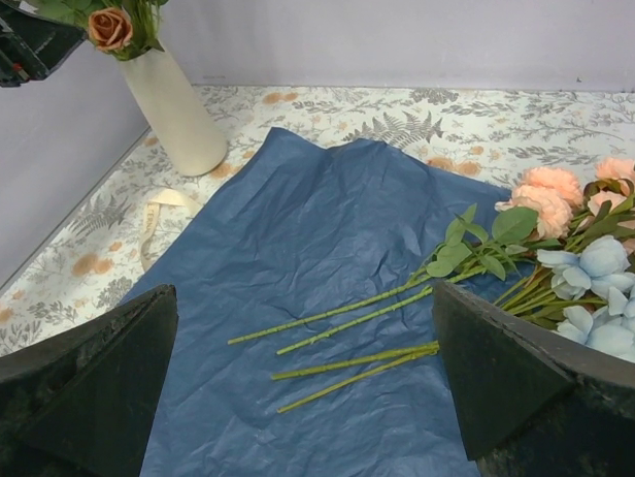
Query: From end to end, how long is the vase near (191, 137)? Use centimeters.
Result: around 20.6 cm
Query: distance from the cream ribbon near (169, 197) to the vase near (191, 137)? Use centimeters.
Result: Close to 10.9 cm.
Query: Looking at this photo, what's the depth of the vase near (191, 137)? Use centimeters.
Result: Maybe 71.0 cm.
Query: Give me the width of the vase near (191, 137), please. Use centimeters.
Result: Approximately 8.6 cm.
Query: The pale blue bloom near (586, 326) is how far from the camera? Use centimeters.
Result: About 37.6 cm.
